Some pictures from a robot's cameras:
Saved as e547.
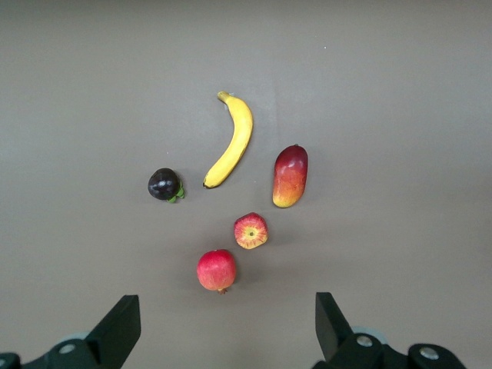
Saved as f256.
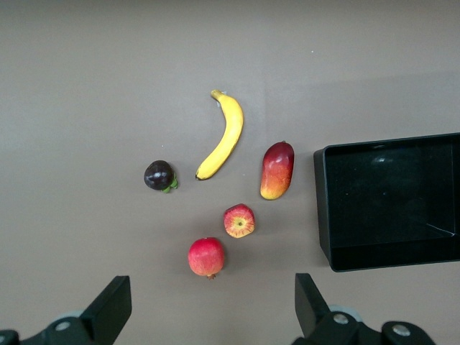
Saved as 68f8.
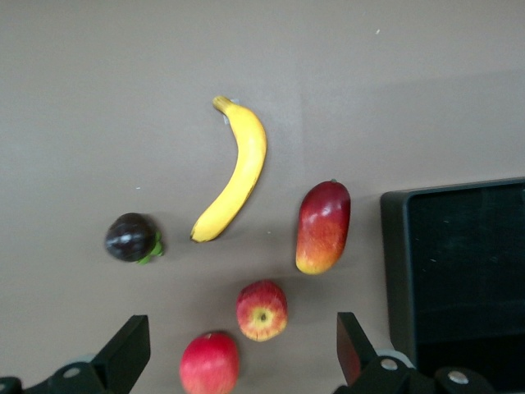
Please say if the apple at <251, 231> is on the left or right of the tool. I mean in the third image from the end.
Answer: right
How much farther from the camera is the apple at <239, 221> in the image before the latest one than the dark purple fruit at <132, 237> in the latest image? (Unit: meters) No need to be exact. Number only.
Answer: 0.18
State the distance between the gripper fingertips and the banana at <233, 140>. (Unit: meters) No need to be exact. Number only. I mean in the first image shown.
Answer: 0.44
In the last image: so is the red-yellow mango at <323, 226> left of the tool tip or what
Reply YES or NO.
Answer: NO
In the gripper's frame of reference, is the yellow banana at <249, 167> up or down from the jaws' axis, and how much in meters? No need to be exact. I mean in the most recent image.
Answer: up 0.08
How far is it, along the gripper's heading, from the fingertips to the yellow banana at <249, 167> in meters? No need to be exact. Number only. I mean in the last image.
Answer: 0.23
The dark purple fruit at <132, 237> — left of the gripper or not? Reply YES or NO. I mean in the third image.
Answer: YES
